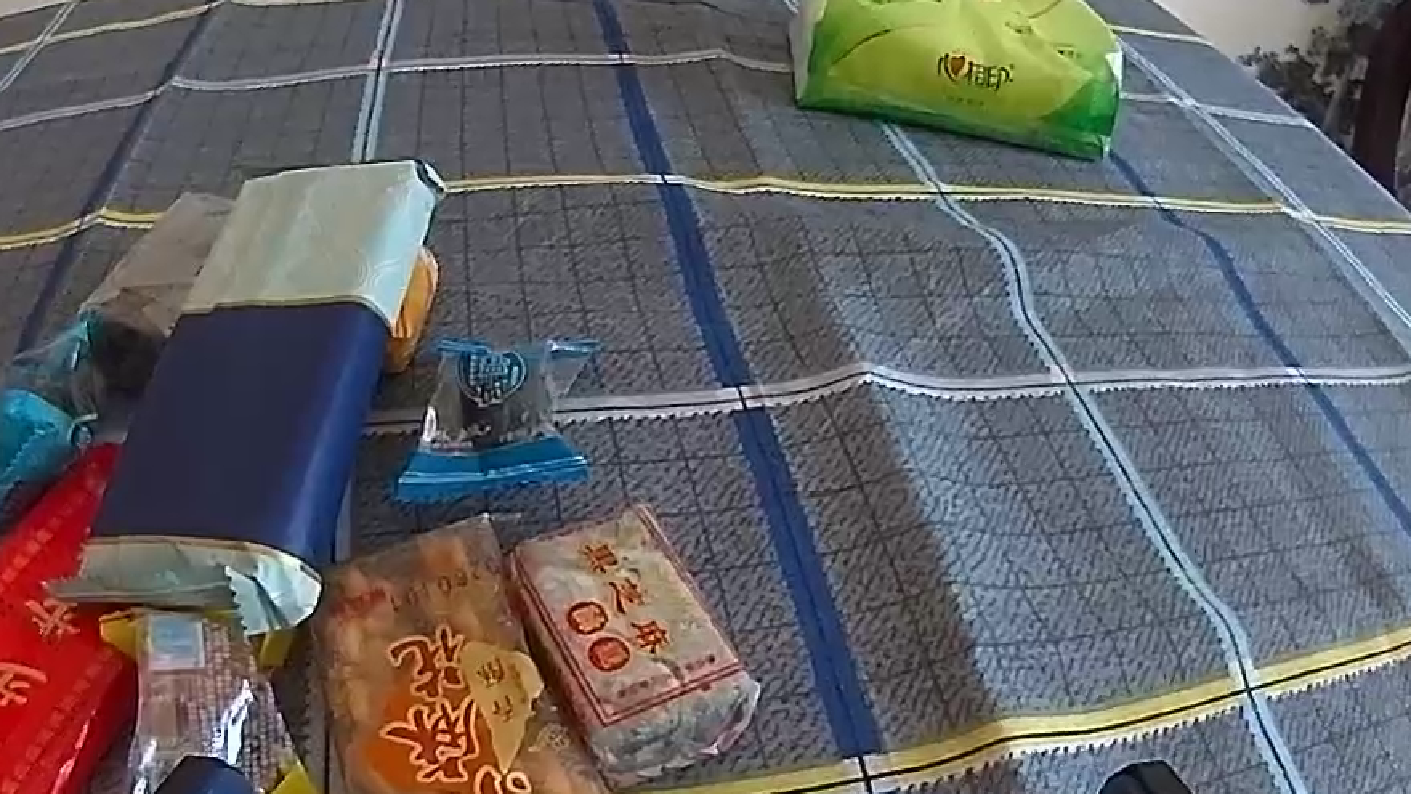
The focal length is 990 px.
Which would take less wrapping paper to cover completely, the small brown block at column 629, row 644 or the green tissue pack? -> The small brown block.
If told to leave out the wider object, which of the green tissue pack or the small brown block at column 629, row 644 would you keep? -> The small brown block.
If I tell someone standing where the camera is to look right of the red packet at column 4, row 676 to find the green tissue pack, is that correct advice? -> Yes.
If two balls were rolled at equal speed straight from the camera, one to the small brown block at column 629, row 644 and one to the green tissue pack, which object would be hit first, the green tissue pack or the small brown block at column 629, row 644? -> The small brown block.
If a printed copy of the photo were rotated by 180 degrees once, where would the blue-and-pale long packet at column 268, row 403 be, right or left? -> Right.
Would denying that the red packet at column 4, row 676 is to the right of the small brown block at column 629, row 644 be a mistake? -> No.
